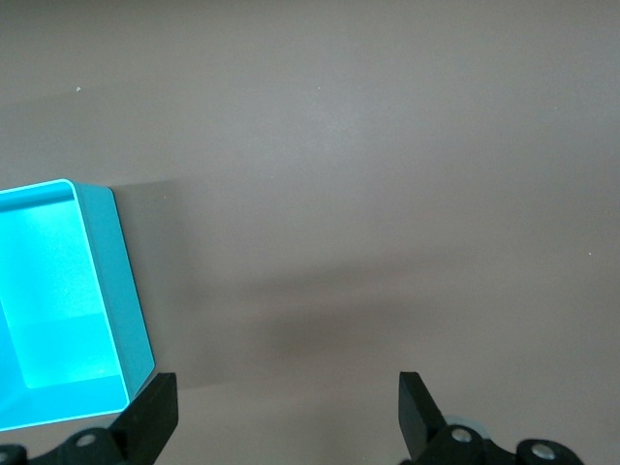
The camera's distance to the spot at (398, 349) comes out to 594 mm.
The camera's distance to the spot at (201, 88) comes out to 542 mm.
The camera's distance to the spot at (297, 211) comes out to 565 mm.
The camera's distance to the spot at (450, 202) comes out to 557 mm.
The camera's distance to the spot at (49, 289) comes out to 593 mm.
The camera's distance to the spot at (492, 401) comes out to 602 mm.
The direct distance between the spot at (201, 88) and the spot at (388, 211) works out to 327 mm.
